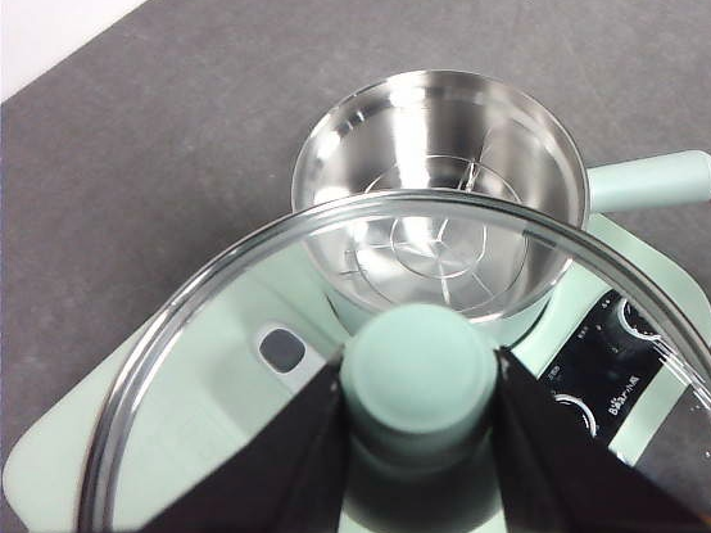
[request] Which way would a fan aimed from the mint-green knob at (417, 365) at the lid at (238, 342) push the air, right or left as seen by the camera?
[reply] Left
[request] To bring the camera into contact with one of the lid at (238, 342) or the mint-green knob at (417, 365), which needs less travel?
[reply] The mint-green knob
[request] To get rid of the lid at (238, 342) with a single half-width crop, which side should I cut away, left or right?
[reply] Left
